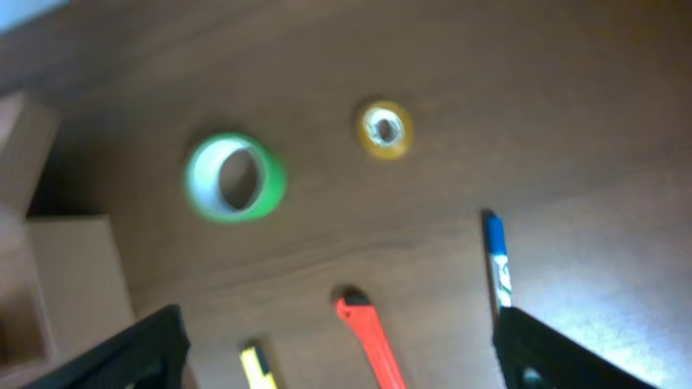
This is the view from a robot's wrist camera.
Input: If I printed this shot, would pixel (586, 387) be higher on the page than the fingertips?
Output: no
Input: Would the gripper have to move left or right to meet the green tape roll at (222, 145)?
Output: left
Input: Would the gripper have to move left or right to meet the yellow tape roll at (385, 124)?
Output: right
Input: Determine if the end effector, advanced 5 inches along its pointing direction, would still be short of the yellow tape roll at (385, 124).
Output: yes
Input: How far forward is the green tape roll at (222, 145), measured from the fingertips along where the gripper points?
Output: 285 millimeters
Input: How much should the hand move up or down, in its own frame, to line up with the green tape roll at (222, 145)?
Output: down 36 millimeters
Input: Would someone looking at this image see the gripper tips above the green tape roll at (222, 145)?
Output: no
